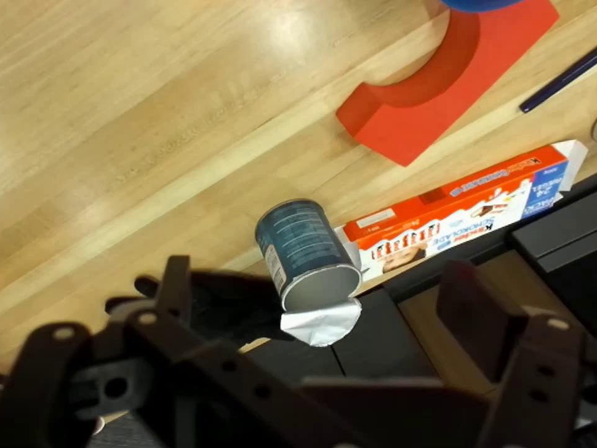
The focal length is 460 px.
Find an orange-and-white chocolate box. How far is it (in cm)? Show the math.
Position in the image: (462, 211)
Opposite edges: (359, 251), (581, 162)
Size in the image = √((581 − 359)² + (251 − 162)²) = 239 px
True size ≈ 25.8 cm
Depth = focal length × true size ÷ size in the image = 460 × 25.8 ÷ 239 = 49.7 cm
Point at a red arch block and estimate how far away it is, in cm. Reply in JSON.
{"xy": [413, 117], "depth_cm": 35.4}
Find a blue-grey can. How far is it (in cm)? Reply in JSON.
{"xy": [301, 242], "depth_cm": 40.5}
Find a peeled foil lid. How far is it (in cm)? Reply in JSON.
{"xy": [323, 321], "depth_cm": 42.5}
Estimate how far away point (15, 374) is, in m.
0.092
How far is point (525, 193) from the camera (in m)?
0.488
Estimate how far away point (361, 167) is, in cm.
43.2
